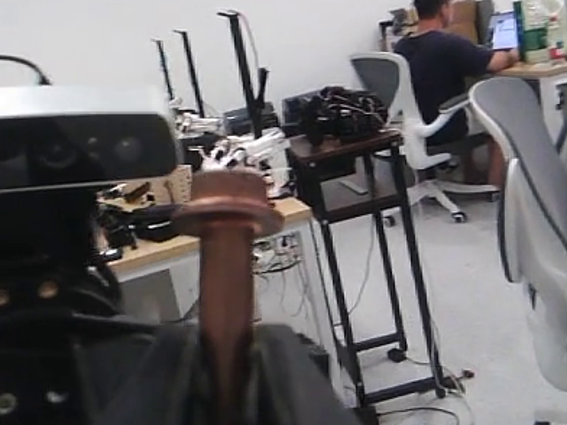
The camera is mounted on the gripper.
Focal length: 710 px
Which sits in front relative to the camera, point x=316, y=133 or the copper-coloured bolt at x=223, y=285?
The copper-coloured bolt at x=223, y=285
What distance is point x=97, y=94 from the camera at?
0.19 m
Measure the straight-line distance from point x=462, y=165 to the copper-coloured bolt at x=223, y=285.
4.19 m
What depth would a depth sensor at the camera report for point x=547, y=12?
3.53 m
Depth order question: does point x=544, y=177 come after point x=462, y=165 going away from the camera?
No
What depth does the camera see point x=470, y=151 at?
4.00 m
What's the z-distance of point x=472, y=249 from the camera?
3.46 m
